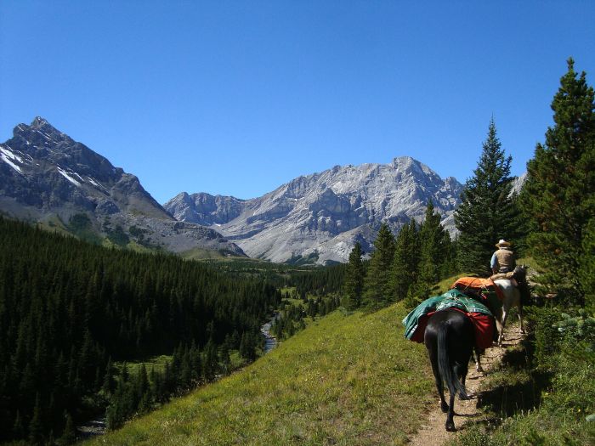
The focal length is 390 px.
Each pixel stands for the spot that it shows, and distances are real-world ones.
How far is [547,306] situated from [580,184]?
5.32 m

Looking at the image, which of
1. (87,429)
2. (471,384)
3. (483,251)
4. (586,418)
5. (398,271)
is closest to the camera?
(586,418)

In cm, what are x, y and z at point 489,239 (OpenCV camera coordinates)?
(1554, 131, 3139)

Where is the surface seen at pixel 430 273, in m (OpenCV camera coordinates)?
(11.47, 4.40, 33.38)

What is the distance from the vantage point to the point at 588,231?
38.5ft

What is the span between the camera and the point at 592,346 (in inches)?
302

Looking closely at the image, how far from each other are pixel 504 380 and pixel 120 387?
81765 millimetres

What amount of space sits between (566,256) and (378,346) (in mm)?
9333

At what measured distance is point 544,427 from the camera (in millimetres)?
8531

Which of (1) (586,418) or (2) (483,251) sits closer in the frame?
(1) (586,418)

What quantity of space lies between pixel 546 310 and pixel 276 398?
9327 millimetres

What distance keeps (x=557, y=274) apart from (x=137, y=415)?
2036cm

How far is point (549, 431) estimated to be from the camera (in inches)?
321

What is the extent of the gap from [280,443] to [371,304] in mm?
57236

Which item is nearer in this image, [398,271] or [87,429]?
[398,271]

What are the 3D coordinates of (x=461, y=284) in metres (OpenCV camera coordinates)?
(5.69, 2.13, 13.45)

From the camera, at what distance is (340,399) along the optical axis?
41.9 ft

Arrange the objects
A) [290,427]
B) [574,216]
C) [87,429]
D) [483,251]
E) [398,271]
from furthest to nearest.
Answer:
[87,429]
[398,271]
[483,251]
[574,216]
[290,427]

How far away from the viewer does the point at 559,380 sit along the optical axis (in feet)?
32.8

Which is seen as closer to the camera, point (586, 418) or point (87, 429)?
point (586, 418)

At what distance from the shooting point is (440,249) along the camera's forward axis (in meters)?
54.6

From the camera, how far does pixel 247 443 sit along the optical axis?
10.1 meters

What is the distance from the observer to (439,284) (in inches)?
1711
